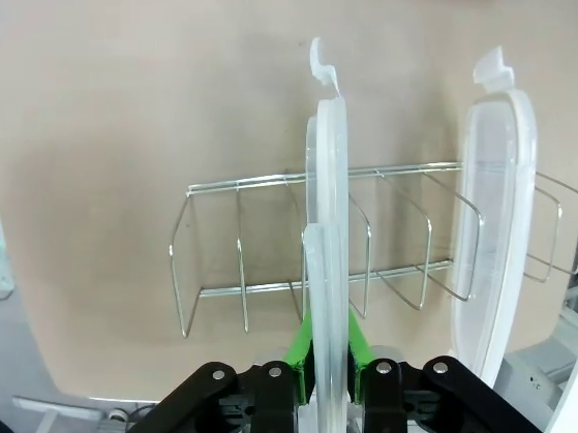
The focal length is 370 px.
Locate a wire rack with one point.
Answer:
(243,257)

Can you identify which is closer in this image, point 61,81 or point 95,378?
point 61,81

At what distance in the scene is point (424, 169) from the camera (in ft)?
0.977

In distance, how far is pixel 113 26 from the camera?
0.795ft

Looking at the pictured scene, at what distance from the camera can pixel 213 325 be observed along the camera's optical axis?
317 millimetres

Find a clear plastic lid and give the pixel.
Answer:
[324, 257]

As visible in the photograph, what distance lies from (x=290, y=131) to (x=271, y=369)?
0.208 metres

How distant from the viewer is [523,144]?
0.143m

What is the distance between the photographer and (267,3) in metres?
0.250

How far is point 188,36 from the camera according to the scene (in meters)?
0.252

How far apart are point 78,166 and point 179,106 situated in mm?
98

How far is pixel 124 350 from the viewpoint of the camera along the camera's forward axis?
1.041 ft

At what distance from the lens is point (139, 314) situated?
0.308 metres

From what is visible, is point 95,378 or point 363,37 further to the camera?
point 95,378

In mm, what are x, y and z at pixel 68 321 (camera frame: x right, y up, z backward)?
(-211, -100, -305)

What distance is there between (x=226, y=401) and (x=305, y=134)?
8.69 inches

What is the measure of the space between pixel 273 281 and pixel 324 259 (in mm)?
207

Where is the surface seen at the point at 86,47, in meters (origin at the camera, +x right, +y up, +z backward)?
(-0.161, 0.133, -0.244)
